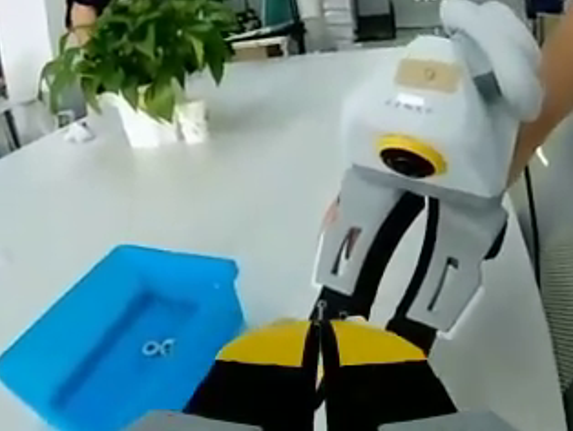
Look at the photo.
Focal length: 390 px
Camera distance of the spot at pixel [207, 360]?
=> 24.4 cm
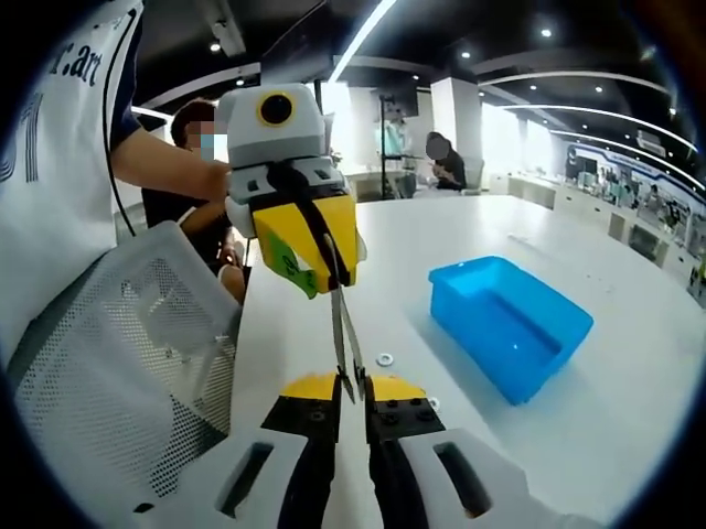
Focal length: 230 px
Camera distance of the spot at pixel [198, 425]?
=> 13.9 cm
